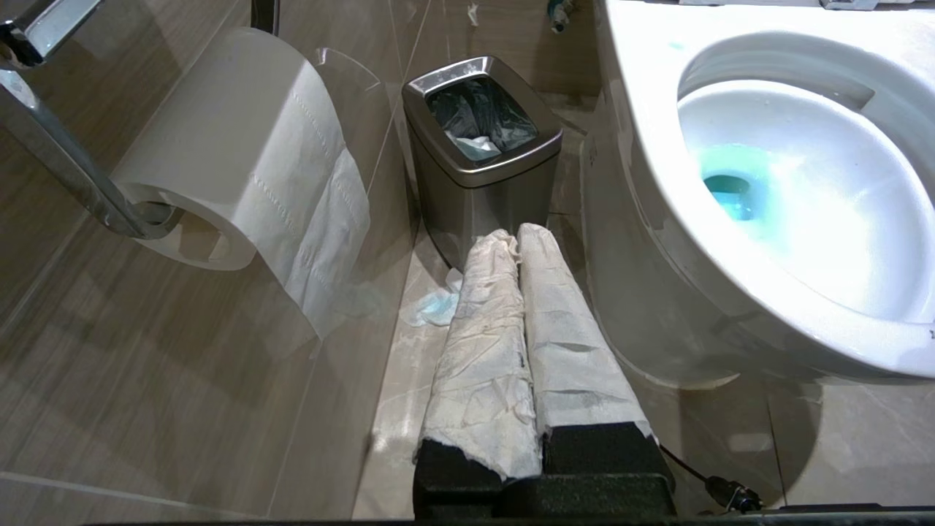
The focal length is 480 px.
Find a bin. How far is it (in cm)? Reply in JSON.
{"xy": [485, 191], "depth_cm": 65.2}
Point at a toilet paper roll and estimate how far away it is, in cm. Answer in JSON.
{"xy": [238, 155], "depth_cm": 20.6}
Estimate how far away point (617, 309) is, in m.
0.709
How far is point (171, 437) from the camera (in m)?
0.303
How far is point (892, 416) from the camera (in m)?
0.724
